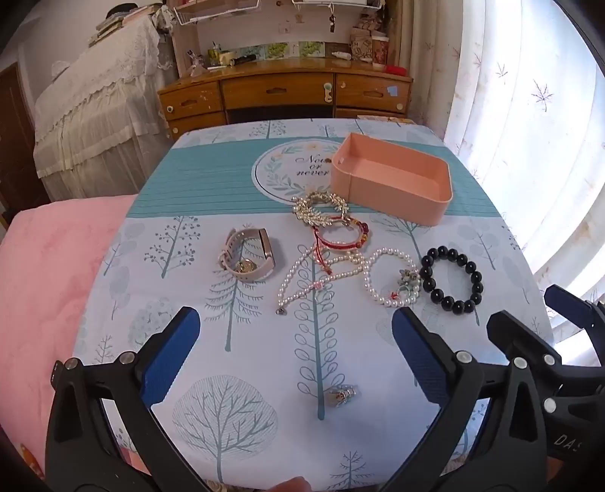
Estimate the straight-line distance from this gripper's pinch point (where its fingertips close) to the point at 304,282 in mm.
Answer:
112

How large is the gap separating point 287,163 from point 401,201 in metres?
0.205

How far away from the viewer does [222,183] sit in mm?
362

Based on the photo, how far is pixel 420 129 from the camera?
49.6 cm

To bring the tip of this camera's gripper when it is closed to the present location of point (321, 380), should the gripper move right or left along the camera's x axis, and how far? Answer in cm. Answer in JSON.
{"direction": "right", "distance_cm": 2.2}

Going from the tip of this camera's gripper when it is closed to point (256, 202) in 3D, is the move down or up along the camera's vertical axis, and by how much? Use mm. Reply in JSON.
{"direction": "up", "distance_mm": 85}

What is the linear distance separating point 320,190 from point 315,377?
250 mm

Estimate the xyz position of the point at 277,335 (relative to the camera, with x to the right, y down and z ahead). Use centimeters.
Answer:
(-1.8, 9.2, 20.5)

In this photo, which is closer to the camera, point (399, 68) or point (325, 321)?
point (325, 321)

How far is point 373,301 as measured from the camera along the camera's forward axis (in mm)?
221

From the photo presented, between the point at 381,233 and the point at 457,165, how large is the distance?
0.961ft

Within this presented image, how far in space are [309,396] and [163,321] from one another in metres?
0.171

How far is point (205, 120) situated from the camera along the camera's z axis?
0.954 meters

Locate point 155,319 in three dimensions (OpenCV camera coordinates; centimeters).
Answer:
(-15.9, 9.2, 21.5)

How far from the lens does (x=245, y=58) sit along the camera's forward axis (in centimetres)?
104.5

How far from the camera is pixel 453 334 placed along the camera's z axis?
0.611 ft

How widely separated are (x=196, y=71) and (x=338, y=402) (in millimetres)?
1365

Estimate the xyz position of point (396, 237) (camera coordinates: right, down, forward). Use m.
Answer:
(0.125, -0.001, 0.273)

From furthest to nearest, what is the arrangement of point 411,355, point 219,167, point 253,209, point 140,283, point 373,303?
1. point 219,167
2. point 253,209
3. point 140,283
4. point 373,303
5. point 411,355

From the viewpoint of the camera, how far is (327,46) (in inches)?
41.20

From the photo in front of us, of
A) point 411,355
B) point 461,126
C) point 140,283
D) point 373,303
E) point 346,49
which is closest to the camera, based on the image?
point 411,355

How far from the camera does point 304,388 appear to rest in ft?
0.563

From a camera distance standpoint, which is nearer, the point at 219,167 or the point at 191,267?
the point at 191,267

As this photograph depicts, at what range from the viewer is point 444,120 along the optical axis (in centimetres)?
67.0

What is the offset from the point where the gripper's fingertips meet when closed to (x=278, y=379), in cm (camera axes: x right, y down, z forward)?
(-1.5, 9.0, 4.8)

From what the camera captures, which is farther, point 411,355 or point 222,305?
point 222,305

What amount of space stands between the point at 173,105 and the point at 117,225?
718 mm
